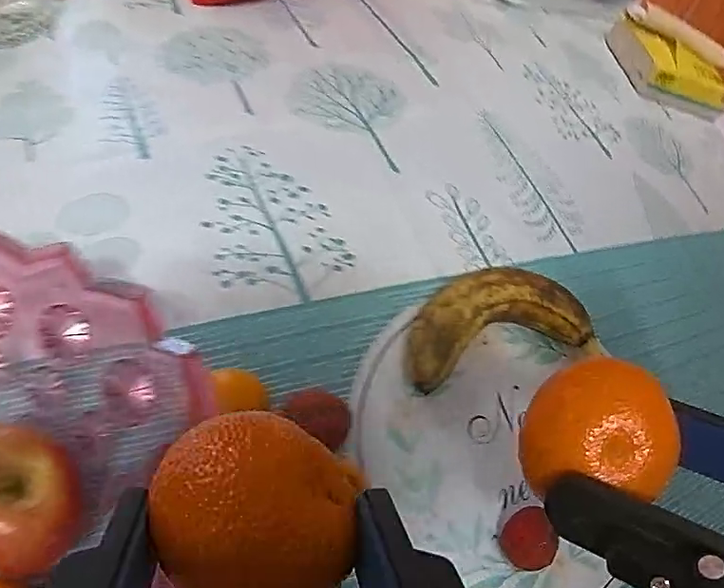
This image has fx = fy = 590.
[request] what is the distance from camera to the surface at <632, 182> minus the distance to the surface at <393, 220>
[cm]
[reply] Around 10.0 cm deeper.
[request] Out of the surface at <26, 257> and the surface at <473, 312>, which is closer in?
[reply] That's the surface at <26, 257>.
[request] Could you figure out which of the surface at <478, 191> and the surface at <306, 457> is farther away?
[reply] The surface at <478, 191> sits farther back.
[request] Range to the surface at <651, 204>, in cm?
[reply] About 47.5 cm.
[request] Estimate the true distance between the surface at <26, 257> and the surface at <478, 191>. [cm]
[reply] 30.7 cm or so.
